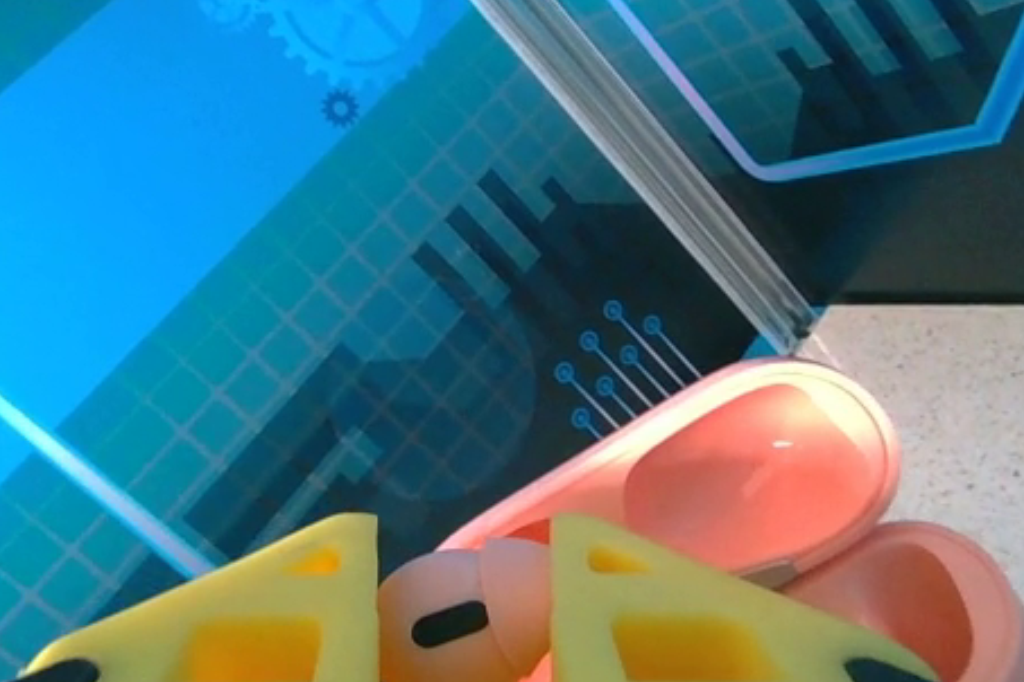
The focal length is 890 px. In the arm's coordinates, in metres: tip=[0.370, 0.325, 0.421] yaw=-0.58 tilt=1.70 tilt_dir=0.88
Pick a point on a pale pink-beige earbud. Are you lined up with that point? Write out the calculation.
Pale pink-beige earbud: at (455, 622)
Going straight down, the gripper lands at: (466, 565)
Error right in the image ~ -0.001 m
Error up in the image ~ -0.010 m
Image right, in the arm's axes = (cos(yaw), sin(yaw)) = (cos(-0.58), sin(-0.58)) = (0.836, -0.548)
Image up, in the arm's axes = (-sin(yaw), cos(yaw)) = (0.548, 0.836)
Move = error right * image right + error up * image up = -0.001 * (0.836, -0.548) + (-0.010) * (0.548, 0.836) = (-0.006, -0.008) m
Goal = tip + move = (0.370, 0.325) + (-0.006, -0.008) = (0.364, 0.317) m
Distance to move = sqrt((-0.006)**2 + (-0.008)**2) = 0.010 m
Lined up (within 0.02 m)? 0.010 < 0.02, so yes
